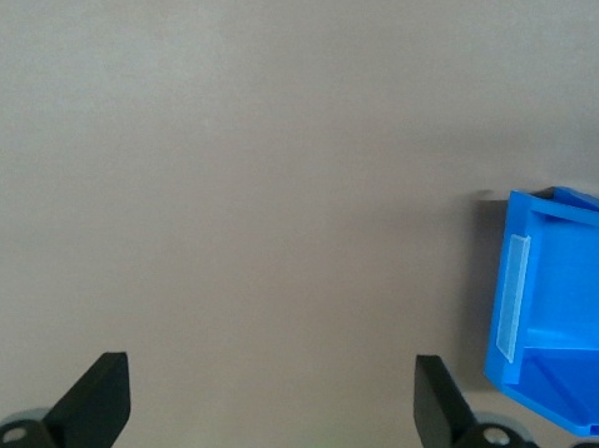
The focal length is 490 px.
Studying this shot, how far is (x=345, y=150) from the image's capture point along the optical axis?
584 millimetres

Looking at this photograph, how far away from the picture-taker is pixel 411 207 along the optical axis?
59.9 centimetres

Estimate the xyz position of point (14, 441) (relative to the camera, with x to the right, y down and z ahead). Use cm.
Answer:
(-6.1, 4.7, 10.6)

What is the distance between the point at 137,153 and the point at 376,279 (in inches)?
13.33

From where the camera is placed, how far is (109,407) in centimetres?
14.0

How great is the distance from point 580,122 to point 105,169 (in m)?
0.577

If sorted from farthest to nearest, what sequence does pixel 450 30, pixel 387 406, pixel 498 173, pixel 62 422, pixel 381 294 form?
pixel 387 406, pixel 381 294, pixel 498 173, pixel 450 30, pixel 62 422

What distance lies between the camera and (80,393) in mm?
127

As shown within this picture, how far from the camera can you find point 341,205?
0.601 meters

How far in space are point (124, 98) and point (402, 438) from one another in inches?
22.97

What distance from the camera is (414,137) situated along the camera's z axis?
0.576 metres

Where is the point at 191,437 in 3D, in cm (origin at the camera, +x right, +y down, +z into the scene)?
(-15.3, 30.1, 69.7)

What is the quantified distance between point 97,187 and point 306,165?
263 mm

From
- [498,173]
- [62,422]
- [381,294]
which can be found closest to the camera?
[62,422]

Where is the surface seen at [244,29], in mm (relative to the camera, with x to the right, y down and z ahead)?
(-63, -225, 551)

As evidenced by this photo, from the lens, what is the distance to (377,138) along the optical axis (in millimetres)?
578

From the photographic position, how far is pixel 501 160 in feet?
1.901

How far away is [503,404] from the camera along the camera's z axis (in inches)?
26.33

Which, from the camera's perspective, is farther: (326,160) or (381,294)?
(381,294)

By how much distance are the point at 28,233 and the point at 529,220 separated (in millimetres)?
612

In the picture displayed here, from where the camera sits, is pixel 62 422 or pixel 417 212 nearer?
pixel 62 422

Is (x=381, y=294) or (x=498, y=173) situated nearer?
(x=498, y=173)

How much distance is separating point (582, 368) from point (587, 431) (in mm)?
115
